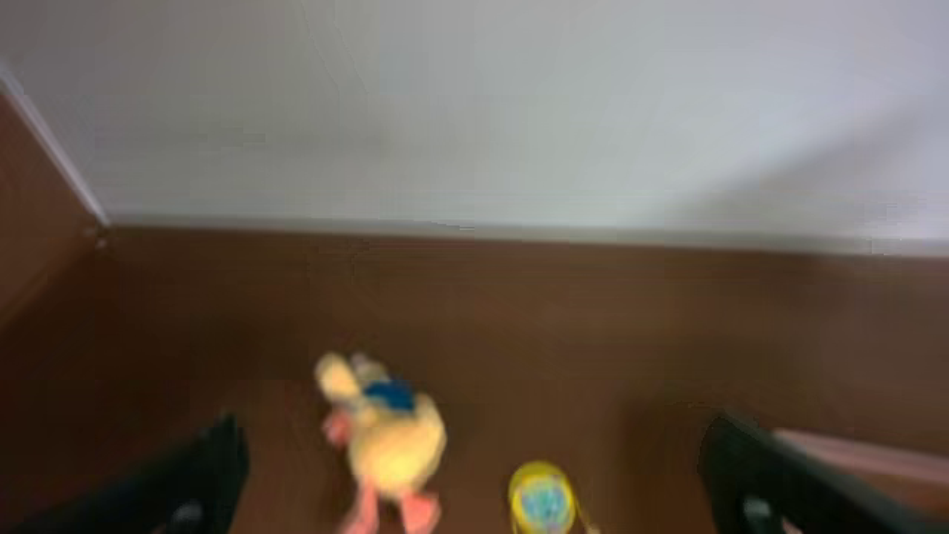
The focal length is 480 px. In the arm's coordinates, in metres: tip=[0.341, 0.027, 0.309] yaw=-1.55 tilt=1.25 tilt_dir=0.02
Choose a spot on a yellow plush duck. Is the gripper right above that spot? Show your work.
Yellow plush duck: pixel (383, 423)
Where the gripper would land: below the image
Offset right in the image ~ -0.075 m
Offset up in the image ~ 0.142 m
Image right, in the arm's axes = (cos(yaw), sin(yaw)) = (cos(-1.55), sin(-1.55)) = (0.021, -1.000)
Image up, in the arm's axes = (-sin(yaw), cos(yaw)) = (1.000, 0.021)
Move = offset right * image right + offset up * image up = -0.075 * (0.021, -1.000) + 0.142 * (1.000, 0.021) = (0.140, 0.078) m
Target = tip + move = (0.341, 0.027) + (0.140, 0.078) = (0.481, 0.105) m
Length of the move = sqrt(0.140**2 + 0.078**2) = 0.160 m
Lined up (within 0.02 m)? 0.160 >= 0.02, so no
